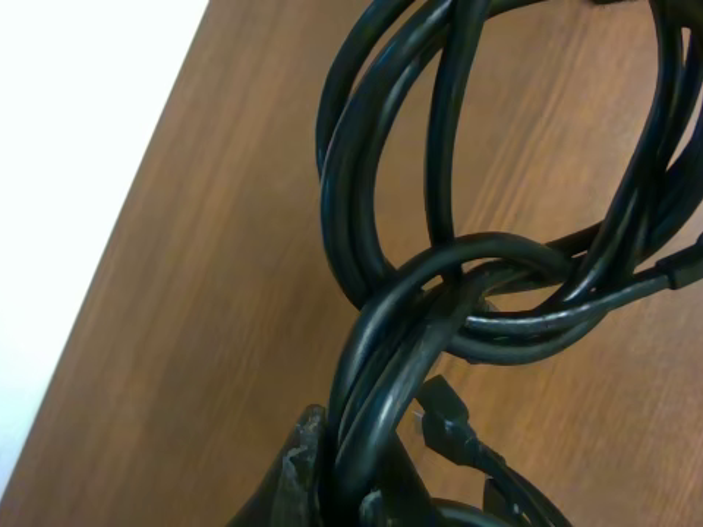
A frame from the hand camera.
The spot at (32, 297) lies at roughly 0.502m from the camera.
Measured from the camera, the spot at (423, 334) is 0.084m away.
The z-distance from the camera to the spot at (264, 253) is 0.470m.
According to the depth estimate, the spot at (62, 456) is 0.522m from the camera.
